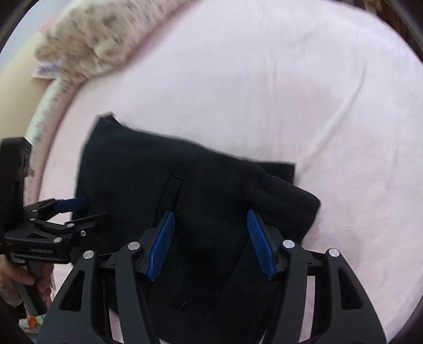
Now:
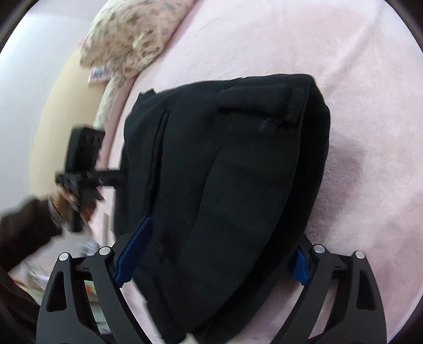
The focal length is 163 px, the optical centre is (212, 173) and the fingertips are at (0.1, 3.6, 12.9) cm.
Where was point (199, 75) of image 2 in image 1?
[175, 115]
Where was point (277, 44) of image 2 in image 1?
[266, 113]
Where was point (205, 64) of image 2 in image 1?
[182, 104]
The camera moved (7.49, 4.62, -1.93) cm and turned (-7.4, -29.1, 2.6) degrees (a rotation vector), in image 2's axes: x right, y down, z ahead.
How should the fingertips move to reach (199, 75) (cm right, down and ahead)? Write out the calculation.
Match in image 1: (175, 115)
Lens distortion: noticeable, but triangulation still works here
With the camera's turn undone = (175, 115) rotated by (7.4, 29.1, -2.6) degrees = (257, 89)
Parallax in x = 257 − 199 = 58 px
Pixels from centre = 257 − 212 = 45 px
Depth = (focal length × move right − pixels from centre × move ahead) / parallax = (163 × 7.49 − 45 × (-1.93)) / 58 = (1220.87 − (-86.85)) / 58 = 1307.72 / 58 = 22.5 cm
Right of the camera ≈ -2.0 cm
Down from the camera ≈ -15.5 cm
Offset = (right, down, depth) − fingertips = (-2.0, -15.5, 22.5) − (0.1, 3.6, 12.9) = (-2.1, -19.1, 9.6) cm
Is that point where the fingertips would close? no
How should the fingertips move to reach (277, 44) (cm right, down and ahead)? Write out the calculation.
Match in image 1: (266, 113)
Lens distortion: too large to triangulate
Depth ≈ 12.8 cm
Right of the camera ≈ 7.3 cm
Down from the camera ≈ -14.4 cm
Offset = (right, down, depth) − fingertips = (7.3, -14.4, 12.8) − (0.1, 3.6, 12.9) = (7.2, -18.0, -0.1) cm
Is that point where the fingertips would close? no
